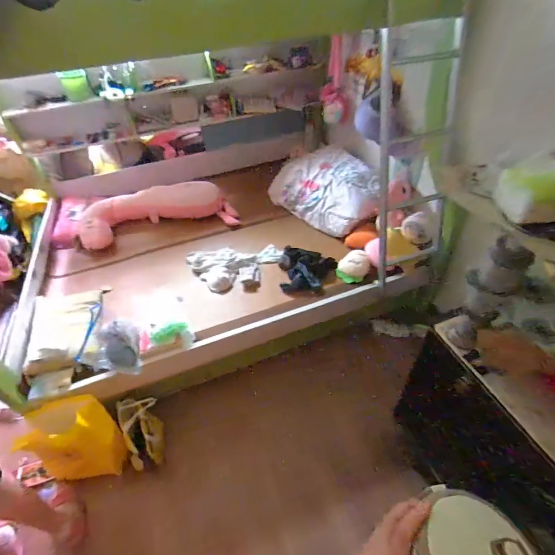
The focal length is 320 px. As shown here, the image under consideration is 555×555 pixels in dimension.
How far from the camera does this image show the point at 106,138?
84.63 inches

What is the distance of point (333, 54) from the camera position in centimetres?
197.6

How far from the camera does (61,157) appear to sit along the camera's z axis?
2.159 m

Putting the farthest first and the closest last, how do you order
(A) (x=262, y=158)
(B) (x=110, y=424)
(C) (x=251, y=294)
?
(A) (x=262, y=158)
(C) (x=251, y=294)
(B) (x=110, y=424)

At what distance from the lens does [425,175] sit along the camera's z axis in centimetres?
158.1

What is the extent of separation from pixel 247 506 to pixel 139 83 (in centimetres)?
228.1

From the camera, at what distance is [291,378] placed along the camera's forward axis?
128.8 centimetres

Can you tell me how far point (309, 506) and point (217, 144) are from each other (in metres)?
2.256

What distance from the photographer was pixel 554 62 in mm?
983

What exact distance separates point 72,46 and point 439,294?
5.412 ft

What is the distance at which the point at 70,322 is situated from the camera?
1.495 meters

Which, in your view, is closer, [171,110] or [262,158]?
[171,110]

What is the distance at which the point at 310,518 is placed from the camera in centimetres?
118.0

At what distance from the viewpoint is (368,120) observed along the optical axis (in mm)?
1841

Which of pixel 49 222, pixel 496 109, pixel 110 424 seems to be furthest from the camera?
pixel 49 222

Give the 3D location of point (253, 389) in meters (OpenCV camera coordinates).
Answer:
(-0.104, 0.481, 1.378)

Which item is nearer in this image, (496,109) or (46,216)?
(496,109)

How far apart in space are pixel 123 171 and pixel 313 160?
1.410m

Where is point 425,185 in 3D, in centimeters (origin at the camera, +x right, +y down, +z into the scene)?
(73.2, -45.4, 160.9)

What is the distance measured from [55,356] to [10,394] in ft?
0.687

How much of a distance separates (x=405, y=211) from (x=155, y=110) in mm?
1693

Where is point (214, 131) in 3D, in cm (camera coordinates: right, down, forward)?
(-45.3, -104.9, 233.7)
